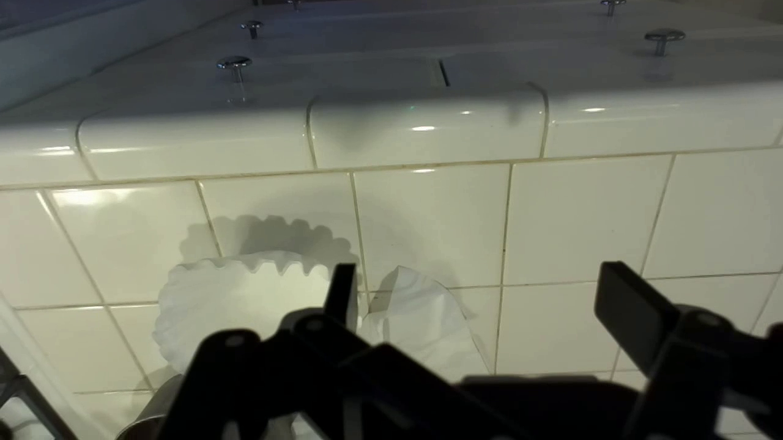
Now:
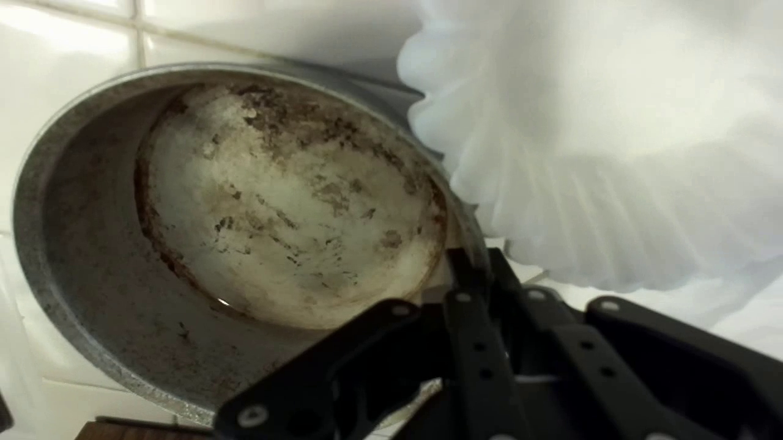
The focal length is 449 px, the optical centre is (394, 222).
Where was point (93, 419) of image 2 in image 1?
out of view
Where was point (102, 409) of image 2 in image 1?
out of view
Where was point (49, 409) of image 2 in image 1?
out of view
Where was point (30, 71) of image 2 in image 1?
[69, 328]
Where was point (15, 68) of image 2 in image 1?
[63, 329]
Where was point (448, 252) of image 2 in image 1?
moved
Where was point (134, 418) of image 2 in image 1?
out of view
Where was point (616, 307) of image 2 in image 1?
on the gripper
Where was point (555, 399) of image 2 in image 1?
on the gripper
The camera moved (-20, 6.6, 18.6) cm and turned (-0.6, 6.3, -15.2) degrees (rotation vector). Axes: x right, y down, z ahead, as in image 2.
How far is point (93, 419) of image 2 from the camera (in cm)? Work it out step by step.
Match in image 1: out of view, so can't triangulate
Depth by eye ≈ 30.3 cm
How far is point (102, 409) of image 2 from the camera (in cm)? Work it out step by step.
Match in image 1: out of view, so can't triangulate
Depth by eye ≈ 29.6 cm
